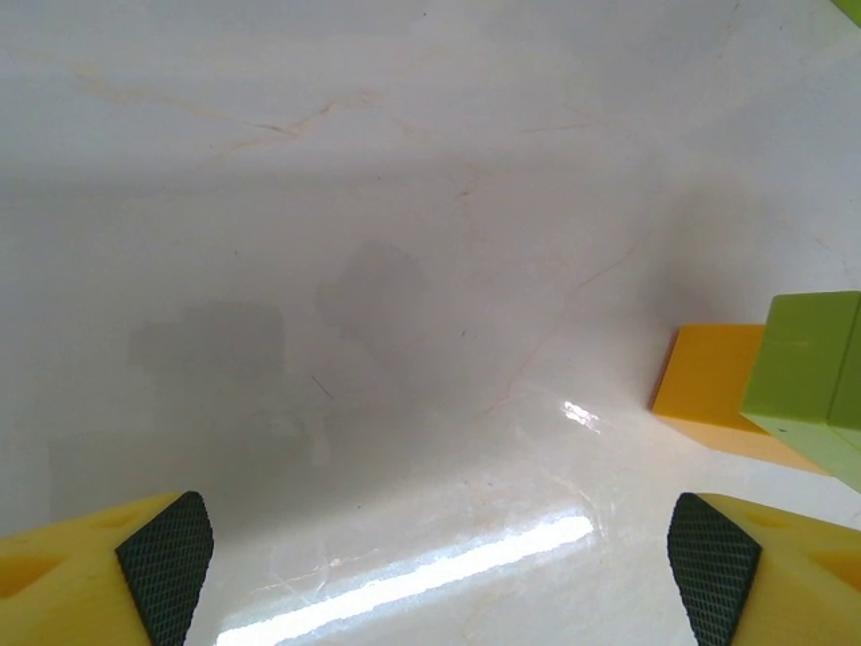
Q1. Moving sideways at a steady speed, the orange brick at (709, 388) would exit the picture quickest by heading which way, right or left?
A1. right

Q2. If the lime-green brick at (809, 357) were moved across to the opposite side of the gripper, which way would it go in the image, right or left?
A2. left

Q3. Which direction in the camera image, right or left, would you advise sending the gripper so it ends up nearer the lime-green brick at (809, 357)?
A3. right

